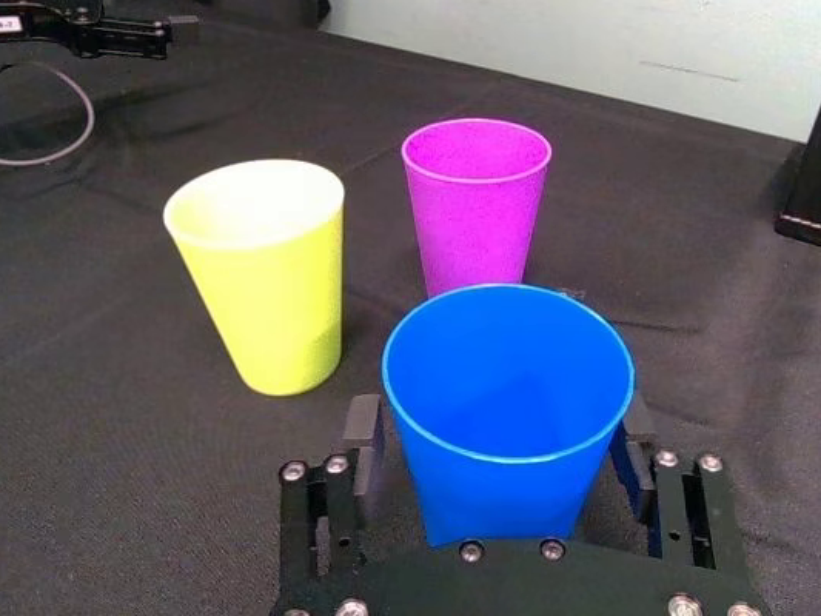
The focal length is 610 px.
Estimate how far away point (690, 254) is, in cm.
33.7
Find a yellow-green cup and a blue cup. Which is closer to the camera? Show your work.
Yellow-green cup: pixel (254, 227), depth ≈ 24.9 cm
Blue cup: pixel (507, 378), depth ≈ 19.1 cm
Comparison: 19.1 < 24.9
Closer: blue cup
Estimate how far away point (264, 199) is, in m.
0.247
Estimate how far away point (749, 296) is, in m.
0.308
